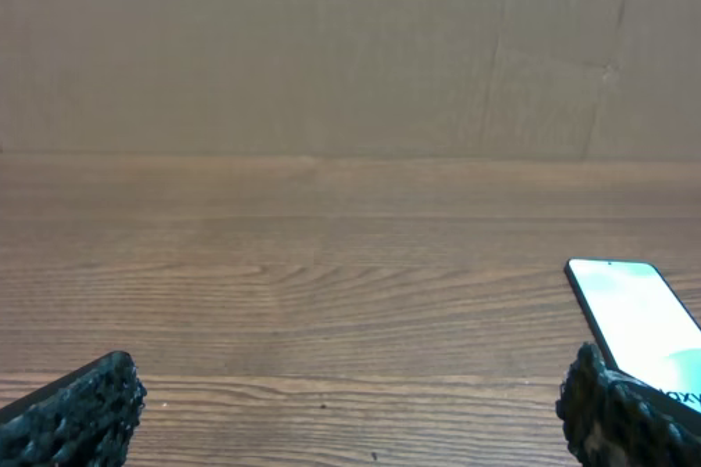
How far forward along the gripper's pointing direction does the phone at (655,344) sit relative to the gripper's fingertips? Roughly is fine. 174 millimetres
side-to-side offset of the phone at (655,344) from fingertips
Roughly is fine. Right: 210 millimetres
